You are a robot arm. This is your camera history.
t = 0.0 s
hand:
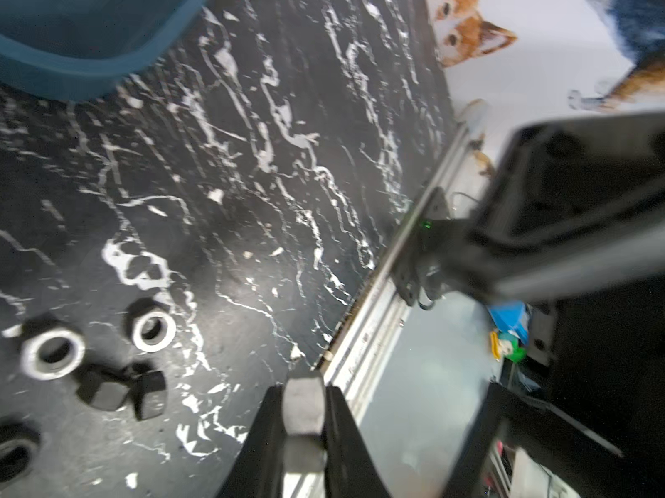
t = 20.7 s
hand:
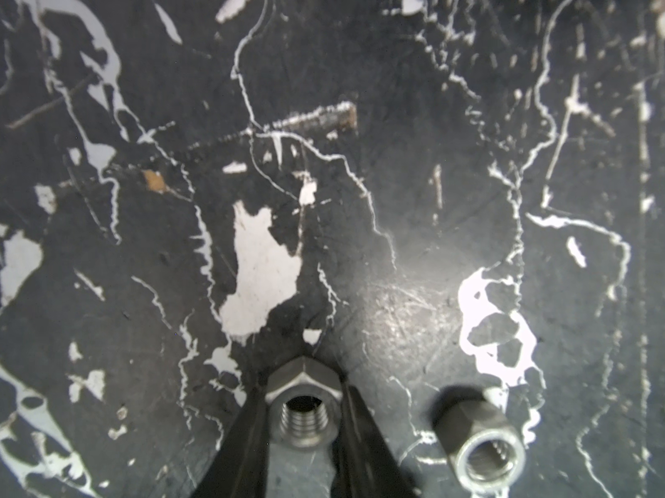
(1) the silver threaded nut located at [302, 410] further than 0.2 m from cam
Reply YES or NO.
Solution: NO
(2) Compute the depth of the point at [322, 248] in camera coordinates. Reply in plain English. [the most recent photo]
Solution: The camera is separated from the point at [322, 248] by 0.079 m.
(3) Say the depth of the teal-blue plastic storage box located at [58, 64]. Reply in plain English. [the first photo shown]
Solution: From the lens, the teal-blue plastic storage box located at [58, 64] is about 0.091 m away.
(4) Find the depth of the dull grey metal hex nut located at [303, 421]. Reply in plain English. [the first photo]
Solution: As far as I can tell, the dull grey metal hex nut located at [303, 421] is 0.079 m from the camera.
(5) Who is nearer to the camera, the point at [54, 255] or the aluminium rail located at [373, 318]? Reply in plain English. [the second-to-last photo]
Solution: Comparing the point at [54, 255] with the aluminium rail located at [373, 318], the nearer to the camera is the point at [54, 255].
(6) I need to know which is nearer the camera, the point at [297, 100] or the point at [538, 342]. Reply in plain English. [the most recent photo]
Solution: Between the point at [297, 100] and the point at [538, 342], the one closer to the camera is the point at [297, 100].
